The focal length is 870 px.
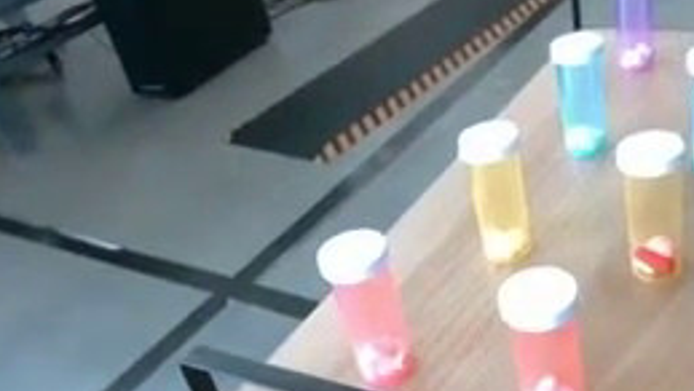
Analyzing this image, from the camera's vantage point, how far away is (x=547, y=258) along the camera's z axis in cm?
39.4

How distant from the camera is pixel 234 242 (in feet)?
7.892

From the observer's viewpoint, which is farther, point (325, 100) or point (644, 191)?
point (325, 100)

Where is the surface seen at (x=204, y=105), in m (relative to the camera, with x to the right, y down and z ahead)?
(-0.496, -0.314, 3.290)

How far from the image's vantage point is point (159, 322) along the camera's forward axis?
84.97 inches

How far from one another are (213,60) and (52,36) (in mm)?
817

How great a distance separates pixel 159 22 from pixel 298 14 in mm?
712

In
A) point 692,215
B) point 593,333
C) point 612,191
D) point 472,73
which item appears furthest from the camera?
point 472,73

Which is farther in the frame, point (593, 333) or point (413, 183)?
point (413, 183)

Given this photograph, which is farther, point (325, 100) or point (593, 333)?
point (325, 100)

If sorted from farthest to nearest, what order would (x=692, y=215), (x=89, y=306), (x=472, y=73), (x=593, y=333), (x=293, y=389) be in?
(x=472, y=73)
(x=89, y=306)
(x=692, y=215)
(x=593, y=333)
(x=293, y=389)

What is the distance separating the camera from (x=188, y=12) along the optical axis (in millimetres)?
3516

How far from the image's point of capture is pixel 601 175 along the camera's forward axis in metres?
0.441

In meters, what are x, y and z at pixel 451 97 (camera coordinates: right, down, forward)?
(0.346, -0.313, 2.851)

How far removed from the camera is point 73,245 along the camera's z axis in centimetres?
261.8

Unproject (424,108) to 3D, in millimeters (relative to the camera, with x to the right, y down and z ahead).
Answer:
(258, -276, 2841)

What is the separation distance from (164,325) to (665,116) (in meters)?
1.809

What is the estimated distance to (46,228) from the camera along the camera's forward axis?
8.980 ft

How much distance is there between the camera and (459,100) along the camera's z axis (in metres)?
2.815

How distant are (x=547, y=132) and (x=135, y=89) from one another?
3.284 m

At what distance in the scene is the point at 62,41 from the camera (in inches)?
157.11

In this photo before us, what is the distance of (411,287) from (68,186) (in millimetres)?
2720

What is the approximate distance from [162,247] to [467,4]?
5.744ft
